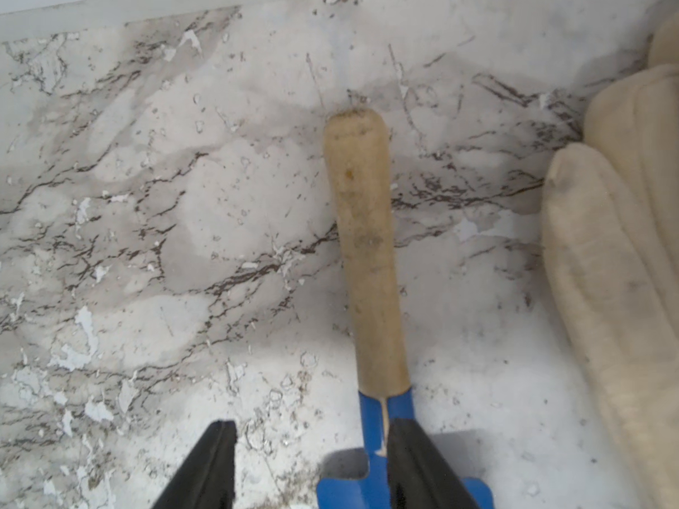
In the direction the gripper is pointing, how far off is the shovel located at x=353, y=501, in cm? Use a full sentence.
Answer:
The approach depth from the fingertips to the shovel located at x=353, y=501 is about 1.6 centimeters.
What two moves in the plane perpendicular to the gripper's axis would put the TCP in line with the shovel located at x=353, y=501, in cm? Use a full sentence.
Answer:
Aligning the claw with the shovel located at x=353, y=501 in the gripper's frame takes 1.7 centimeters right and 5.0 centimeters down.
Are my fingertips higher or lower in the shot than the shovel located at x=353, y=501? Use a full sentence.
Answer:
The fingertips are higher in the shot.
